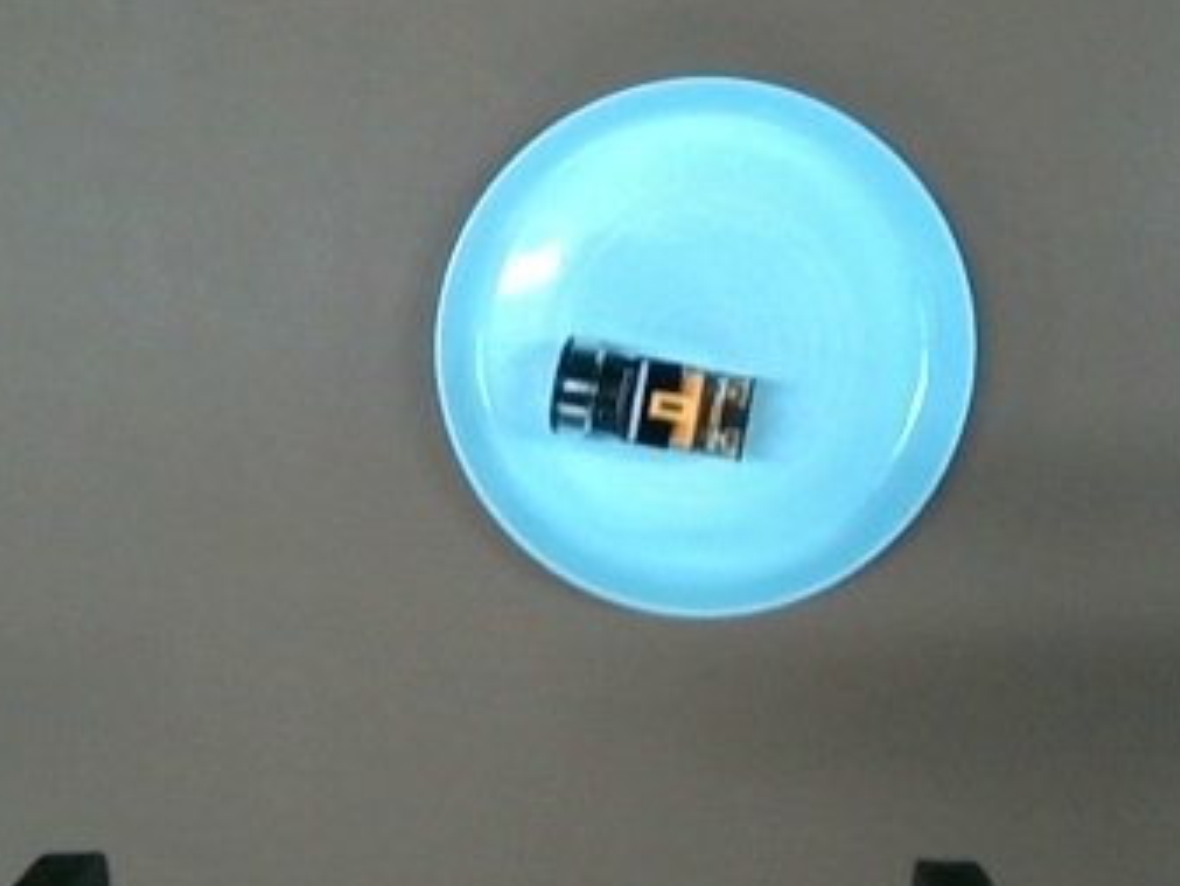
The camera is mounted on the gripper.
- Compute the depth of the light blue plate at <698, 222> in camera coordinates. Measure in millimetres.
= 479
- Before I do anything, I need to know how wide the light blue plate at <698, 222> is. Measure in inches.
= 7.3
